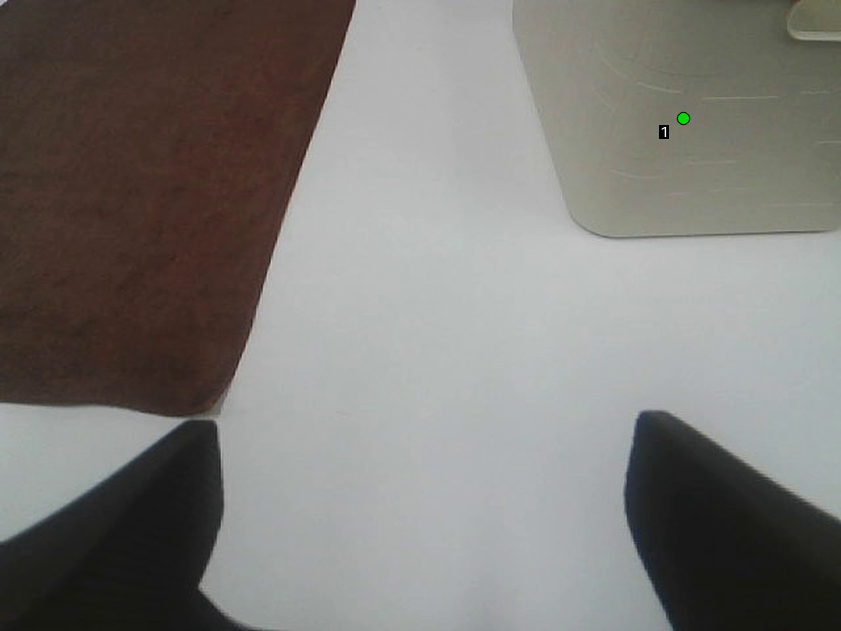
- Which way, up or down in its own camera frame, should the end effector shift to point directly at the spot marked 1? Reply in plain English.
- Up.
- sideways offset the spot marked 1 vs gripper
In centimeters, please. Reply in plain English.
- 15.6 centimetres right, approximately.
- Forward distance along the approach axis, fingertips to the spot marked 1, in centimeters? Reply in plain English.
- Around 28.3 centimetres forward.
